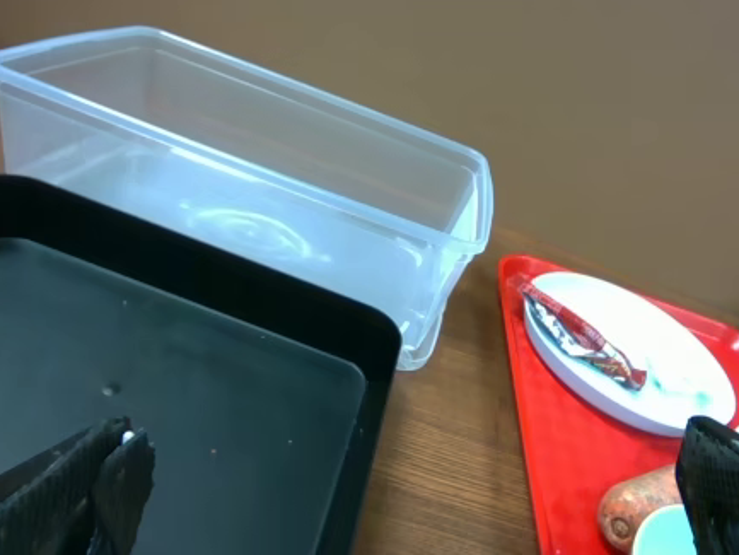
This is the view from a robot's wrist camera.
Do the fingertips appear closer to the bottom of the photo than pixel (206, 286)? yes
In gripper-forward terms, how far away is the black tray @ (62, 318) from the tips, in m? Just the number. 0.188
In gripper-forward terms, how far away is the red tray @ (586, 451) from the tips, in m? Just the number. 0.198
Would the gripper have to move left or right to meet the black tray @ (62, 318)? left
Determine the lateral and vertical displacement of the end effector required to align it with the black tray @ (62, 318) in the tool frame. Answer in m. left by 0.197, then down by 0.098
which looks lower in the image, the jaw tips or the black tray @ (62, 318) the jaw tips
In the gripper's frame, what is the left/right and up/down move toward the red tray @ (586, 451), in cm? right by 11.4, then down by 20.8
